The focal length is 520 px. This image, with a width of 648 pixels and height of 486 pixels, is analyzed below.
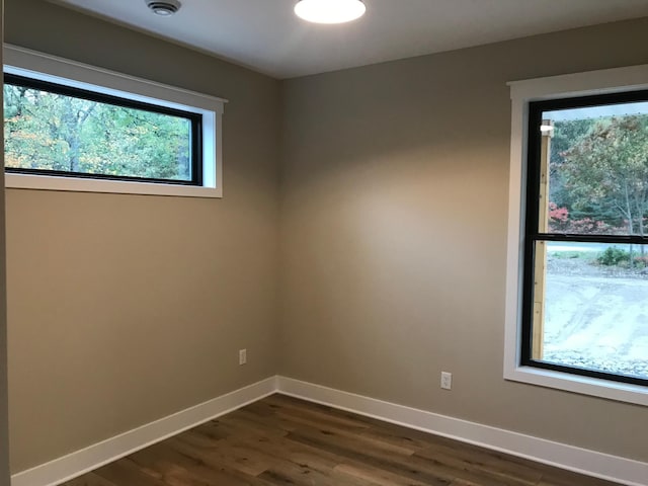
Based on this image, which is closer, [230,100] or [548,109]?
[548,109]

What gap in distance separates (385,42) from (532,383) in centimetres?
218

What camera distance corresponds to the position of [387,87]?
3508mm

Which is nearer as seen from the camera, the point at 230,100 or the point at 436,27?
the point at 436,27

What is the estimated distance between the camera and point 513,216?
306cm

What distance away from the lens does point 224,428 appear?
11.2 feet

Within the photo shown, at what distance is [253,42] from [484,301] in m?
2.10

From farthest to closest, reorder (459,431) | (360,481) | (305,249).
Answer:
(305,249) → (459,431) → (360,481)

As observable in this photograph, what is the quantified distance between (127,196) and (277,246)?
4.51 ft

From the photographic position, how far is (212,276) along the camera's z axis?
355cm

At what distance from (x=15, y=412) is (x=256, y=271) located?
5.90ft

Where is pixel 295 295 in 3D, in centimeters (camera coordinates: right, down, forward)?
(-22, 40, 405)

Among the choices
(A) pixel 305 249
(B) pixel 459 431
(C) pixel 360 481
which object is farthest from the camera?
(A) pixel 305 249

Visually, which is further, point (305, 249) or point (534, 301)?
point (305, 249)

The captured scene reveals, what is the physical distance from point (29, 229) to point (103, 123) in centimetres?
76

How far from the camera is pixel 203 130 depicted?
3533mm

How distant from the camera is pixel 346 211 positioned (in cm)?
375

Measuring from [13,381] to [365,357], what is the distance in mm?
2150

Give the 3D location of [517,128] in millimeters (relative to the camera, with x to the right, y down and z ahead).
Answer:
(1117, -662, 3012)

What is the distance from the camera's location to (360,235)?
369 cm

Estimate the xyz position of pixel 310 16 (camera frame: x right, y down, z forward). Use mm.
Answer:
(-62, -1027, 2373)

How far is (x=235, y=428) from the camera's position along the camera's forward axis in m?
3.43

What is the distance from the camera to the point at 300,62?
3545mm
